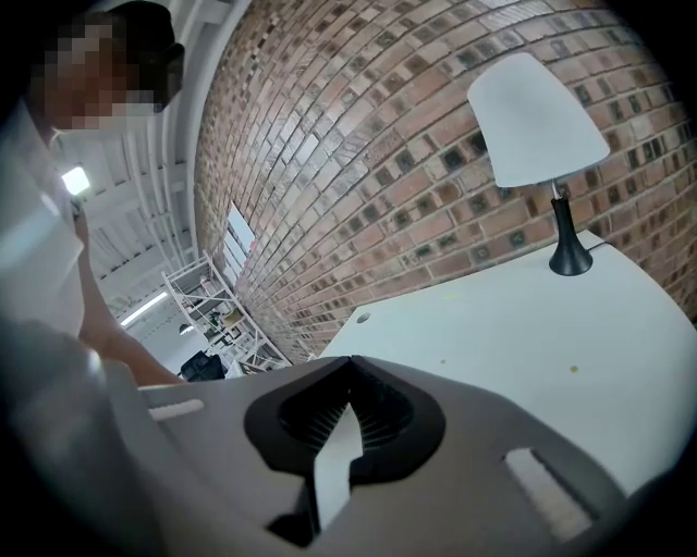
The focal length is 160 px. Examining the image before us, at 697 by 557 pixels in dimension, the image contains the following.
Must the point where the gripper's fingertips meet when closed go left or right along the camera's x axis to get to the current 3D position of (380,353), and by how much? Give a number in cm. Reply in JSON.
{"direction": "right", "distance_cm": 8.2}

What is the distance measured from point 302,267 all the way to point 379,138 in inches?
24.45

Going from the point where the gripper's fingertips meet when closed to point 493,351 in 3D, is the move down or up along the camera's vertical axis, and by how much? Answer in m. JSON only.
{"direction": "down", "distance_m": 0.065}

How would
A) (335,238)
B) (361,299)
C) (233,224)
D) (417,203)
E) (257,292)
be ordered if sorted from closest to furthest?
(417,203) < (335,238) < (361,299) < (233,224) < (257,292)

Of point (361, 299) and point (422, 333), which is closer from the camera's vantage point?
point (422, 333)

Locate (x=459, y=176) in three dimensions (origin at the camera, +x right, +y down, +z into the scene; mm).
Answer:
(256, -232, 308)

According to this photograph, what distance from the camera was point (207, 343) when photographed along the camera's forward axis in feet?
4.873

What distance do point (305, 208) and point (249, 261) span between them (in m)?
0.782

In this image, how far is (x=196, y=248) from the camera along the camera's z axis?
7.245 feet

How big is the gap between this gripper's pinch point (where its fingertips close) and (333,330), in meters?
0.883

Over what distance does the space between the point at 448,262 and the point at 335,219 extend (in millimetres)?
384

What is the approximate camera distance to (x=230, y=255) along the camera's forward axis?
51.06 inches

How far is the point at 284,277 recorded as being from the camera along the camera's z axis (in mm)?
936

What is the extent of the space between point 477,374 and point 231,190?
1293 millimetres

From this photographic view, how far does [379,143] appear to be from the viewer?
35.7 cm

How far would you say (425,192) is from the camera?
0.368 metres

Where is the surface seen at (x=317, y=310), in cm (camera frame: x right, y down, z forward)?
(-18.3, 19.9, 92.3)

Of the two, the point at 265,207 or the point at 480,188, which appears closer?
the point at 480,188

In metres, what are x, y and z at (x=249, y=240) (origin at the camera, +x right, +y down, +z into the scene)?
(-0.643, -0.227, 0.960)

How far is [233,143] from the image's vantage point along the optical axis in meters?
0.610

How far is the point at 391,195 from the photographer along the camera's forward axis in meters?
0.418

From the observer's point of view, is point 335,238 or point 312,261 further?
point 312,261

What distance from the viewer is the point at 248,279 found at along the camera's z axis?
129.8 cm

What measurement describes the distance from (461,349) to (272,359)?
112.07 inches

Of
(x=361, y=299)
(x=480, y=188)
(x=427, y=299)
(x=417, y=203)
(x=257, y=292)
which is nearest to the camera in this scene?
(x=480, y=188)

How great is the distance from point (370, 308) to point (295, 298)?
56.1cm

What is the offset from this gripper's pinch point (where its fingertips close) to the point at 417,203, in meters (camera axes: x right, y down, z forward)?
(0.186, -0.242, 0.287)
